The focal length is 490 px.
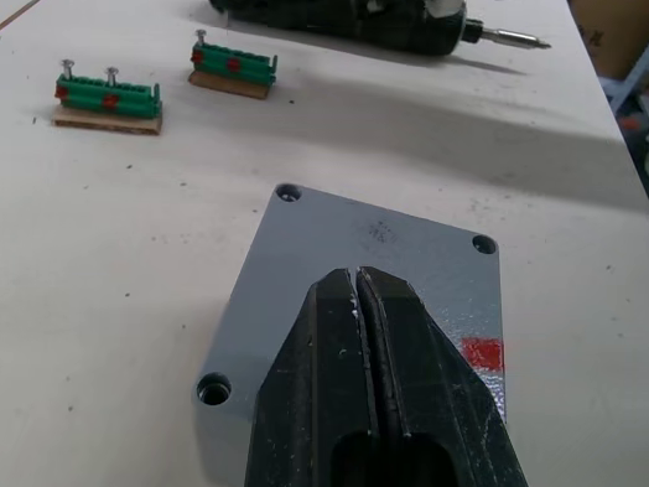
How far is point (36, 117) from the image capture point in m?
0.235

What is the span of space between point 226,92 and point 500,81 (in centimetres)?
19.3

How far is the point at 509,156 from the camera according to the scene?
28.4cm

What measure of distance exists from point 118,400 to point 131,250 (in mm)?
63

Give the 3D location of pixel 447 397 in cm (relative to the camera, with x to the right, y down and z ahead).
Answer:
(1.6, 2.0, 6.3)

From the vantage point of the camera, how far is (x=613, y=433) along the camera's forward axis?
18.1 centimetres

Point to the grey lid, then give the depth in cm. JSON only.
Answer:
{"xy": [408, 259], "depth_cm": 13.9}

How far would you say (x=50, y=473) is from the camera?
0.451 feet

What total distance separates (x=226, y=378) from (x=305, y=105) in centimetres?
20.3

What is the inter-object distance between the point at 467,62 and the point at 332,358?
1.092ft

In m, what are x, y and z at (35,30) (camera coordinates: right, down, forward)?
(-0.173, -0.128, 0.284)

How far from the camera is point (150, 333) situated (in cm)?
17.2

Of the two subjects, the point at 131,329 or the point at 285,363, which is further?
the point at 131,329

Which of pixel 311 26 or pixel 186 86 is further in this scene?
pixel 311 26

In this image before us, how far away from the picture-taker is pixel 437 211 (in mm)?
242

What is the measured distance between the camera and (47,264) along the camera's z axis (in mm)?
183

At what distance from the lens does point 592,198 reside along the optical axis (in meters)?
0.272

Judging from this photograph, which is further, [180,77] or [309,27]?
[309,27]
